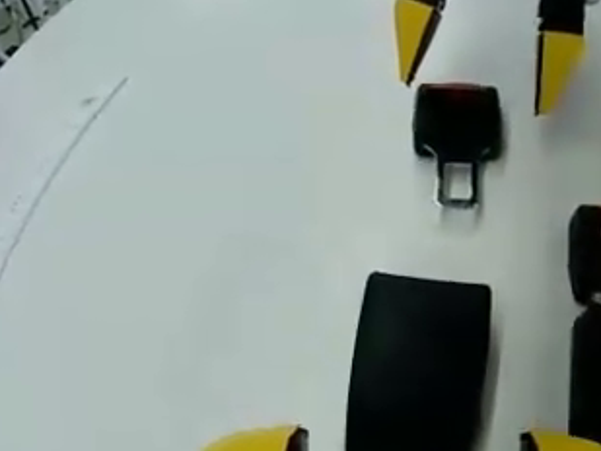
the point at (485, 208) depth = 7.7 inches
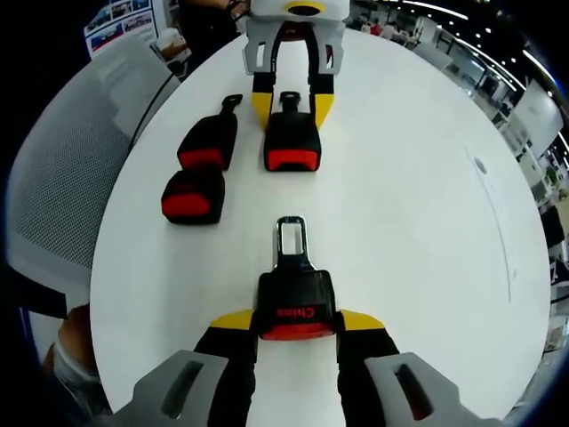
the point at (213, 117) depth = 7.1 inches
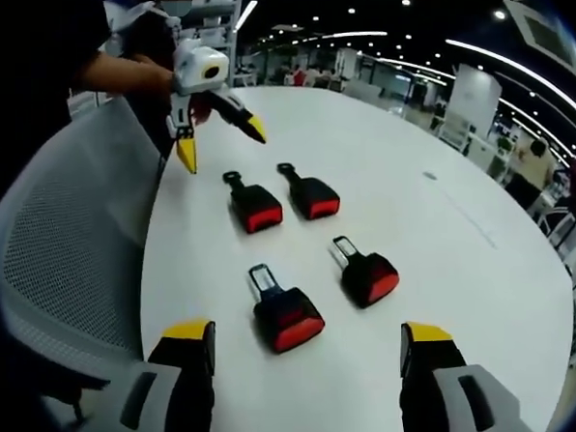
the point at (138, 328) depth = 6.2 inches
